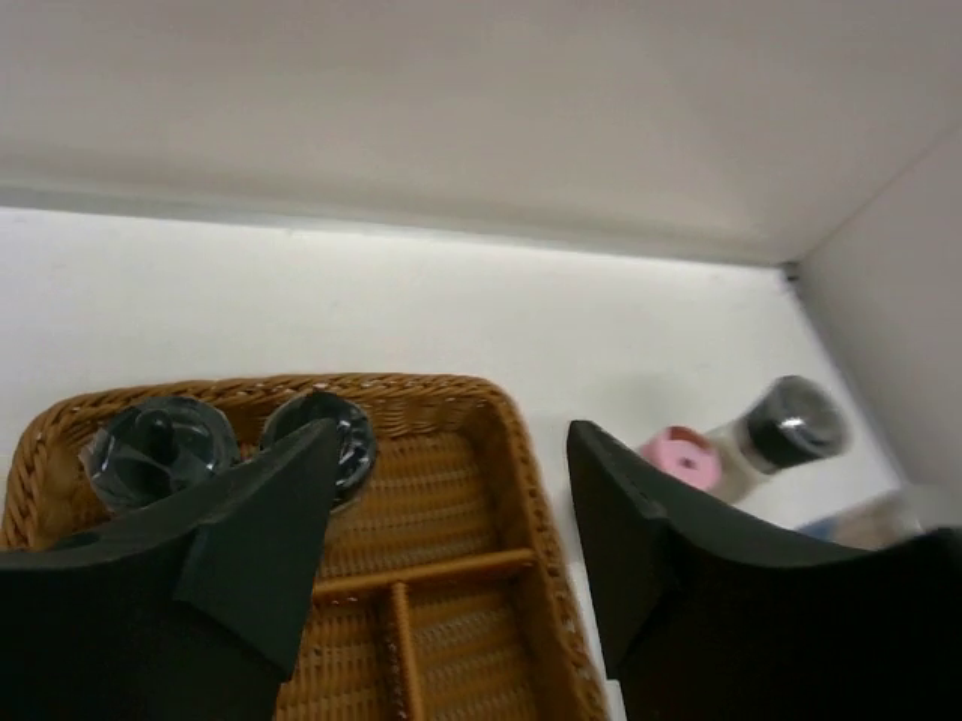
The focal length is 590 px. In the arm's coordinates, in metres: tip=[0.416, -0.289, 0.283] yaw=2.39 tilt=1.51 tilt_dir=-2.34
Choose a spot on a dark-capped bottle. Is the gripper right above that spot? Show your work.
Dark-capped bottle: pixel (789, 425)
Spot straight below the gripper: (316, 634)
Offset right in the image ≈ 0.277 m
Offset up in the image ≈ 0.124 m
Image right, in the arm's axes = (cos(yaw), sin(yaw)) = (cos(2.39), sin(2.39)) = (-0.731, 0.683)
Image up, in the arm's axes = (-sin(yaw), cos(yaw)) = (-0.683, -0.731)
Move = offset right × image right + offset up × image up = 0.277 × (-0.731, 0.683) + 0.124 × (-0.683, -0.731) = (-0.287, 0.099) m
Goal = tip + move = (0.416, -0.289) + (-0.287, 0.099) = (0.129, -0.190) m
Distance to move = √((-0.287)² + 0.099²) = 0.304 m
Lined up (within 0.02 m)? 0.304 ≥ 0.02, so no
